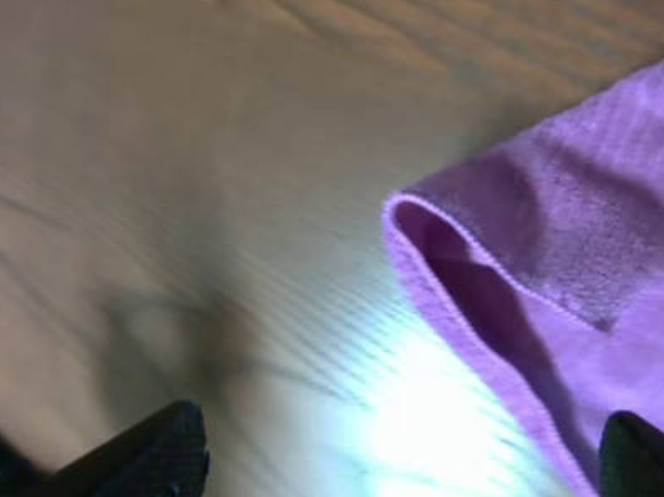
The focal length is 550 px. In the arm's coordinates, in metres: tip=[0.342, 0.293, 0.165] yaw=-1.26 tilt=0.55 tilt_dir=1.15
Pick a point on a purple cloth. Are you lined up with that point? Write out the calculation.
Purple cloth: pixel (654, 256)
Where the gripper would land: (559, 301)
Gap right in the image ≈ 0.039 m
Gap up in the image ≈ 0.024 m
Image right, in the arm's axes = (cos(yaw), sin(yaw)) = (cos(-1.26), sin(-1.26)) = (0.306, -0.952)
Image up, in the arm's axes = (-sin(yaw), cos(yaw)) = (0.952, 0.306)
Move = gap right × image right + gap up × image up = 0.039 × (0.306, -0.952) + 0.024 × (0.952, 0.306) = (0.035, -0.030) m
New position = tip + move = (0.342, 0.293) + (0.035, -0.030) = (0.377, 0.263) m
Distance to move = √(0.035² + (-0.030)²) = 0.046 m
Lined up (within 0.02 m)? 0.046 ≥ 0.02, so no
